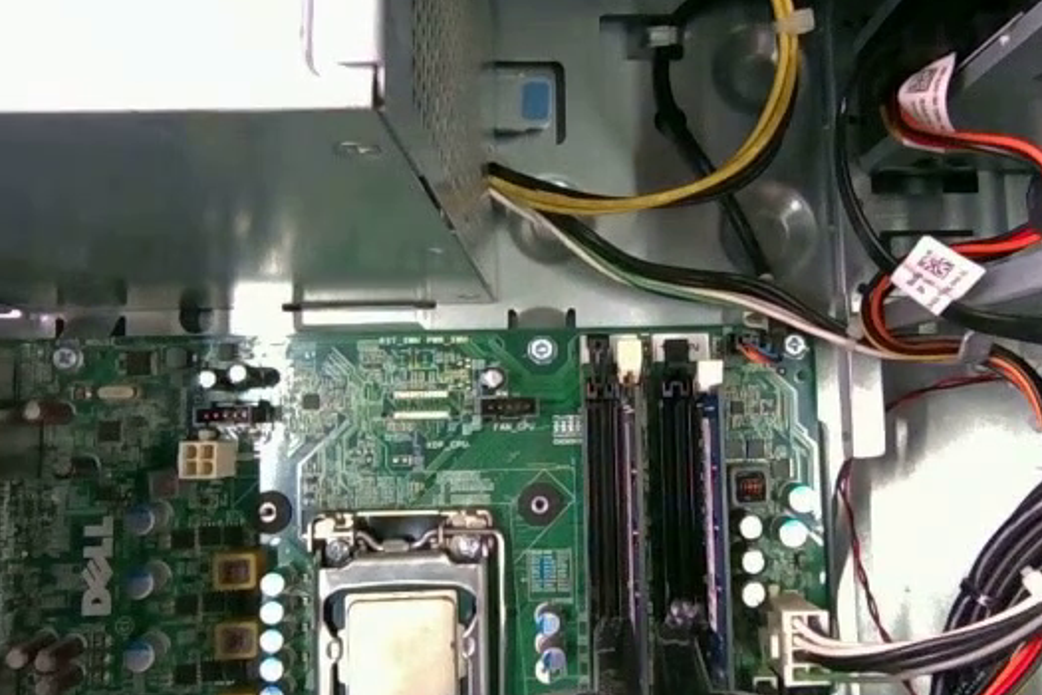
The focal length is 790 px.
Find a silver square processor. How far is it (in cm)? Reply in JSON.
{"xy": [403, 634], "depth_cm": 21.1}
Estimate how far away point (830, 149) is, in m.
0.24
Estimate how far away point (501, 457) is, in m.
0.22
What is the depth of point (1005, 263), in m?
0.15
